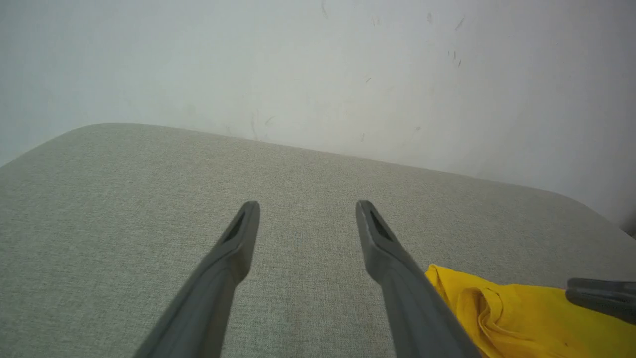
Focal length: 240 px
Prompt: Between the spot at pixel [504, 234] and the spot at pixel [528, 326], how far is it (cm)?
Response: Approximately 15.5 cm

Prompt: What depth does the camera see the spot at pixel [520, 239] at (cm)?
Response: Approximately 31.5 cm

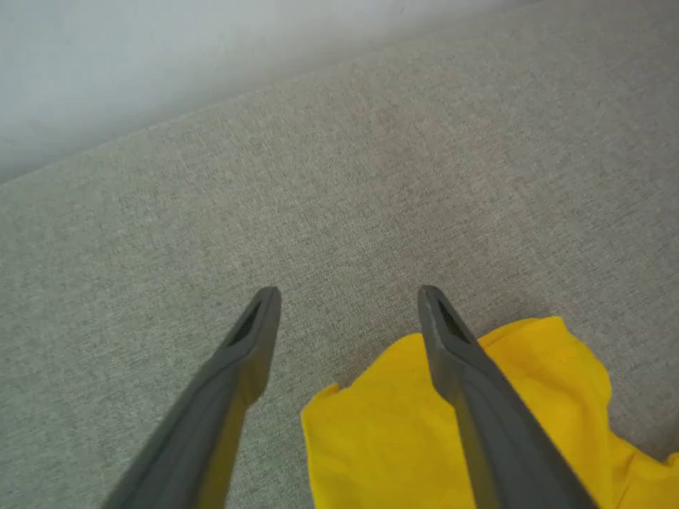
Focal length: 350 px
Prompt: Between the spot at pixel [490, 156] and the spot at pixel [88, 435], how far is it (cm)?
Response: Approximately 23.8 cm

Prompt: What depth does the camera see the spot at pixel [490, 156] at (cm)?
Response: Approximately 19.3 cm

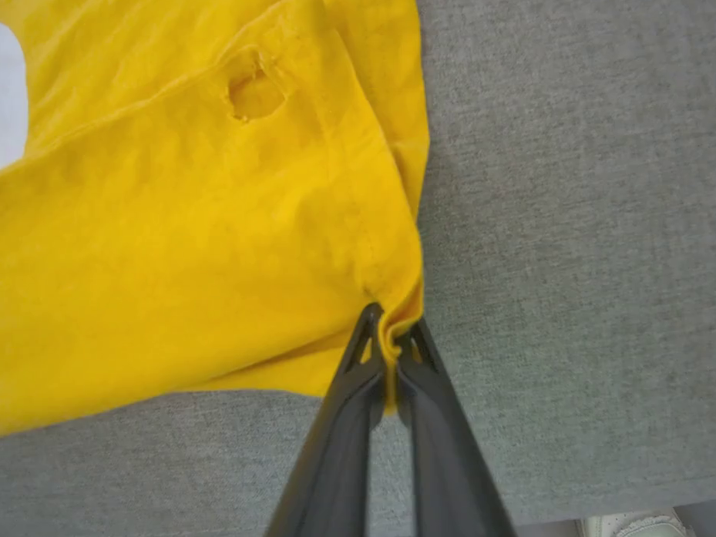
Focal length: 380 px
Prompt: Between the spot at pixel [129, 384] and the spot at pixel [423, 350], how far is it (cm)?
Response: Approximately 10.2 cm

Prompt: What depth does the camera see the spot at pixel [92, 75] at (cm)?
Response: Approximately 13.6 cm

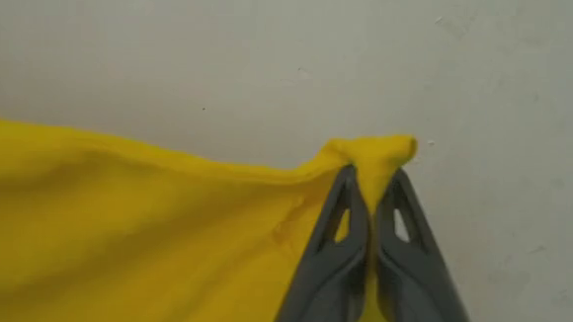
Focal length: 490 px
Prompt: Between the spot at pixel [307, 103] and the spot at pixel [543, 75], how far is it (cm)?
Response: Approximately 10.8 cm

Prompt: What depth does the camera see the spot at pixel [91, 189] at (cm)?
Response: Approximately 17.7 cm

